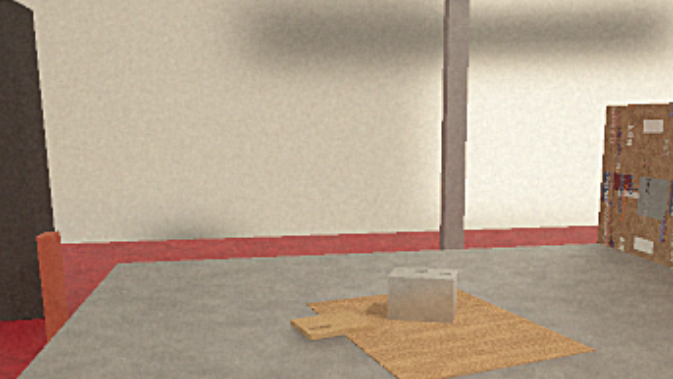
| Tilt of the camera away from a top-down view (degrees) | 84 |
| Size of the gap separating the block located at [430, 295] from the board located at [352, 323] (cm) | 4 |
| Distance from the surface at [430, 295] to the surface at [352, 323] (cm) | 14 |
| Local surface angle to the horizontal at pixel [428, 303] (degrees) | 90 |
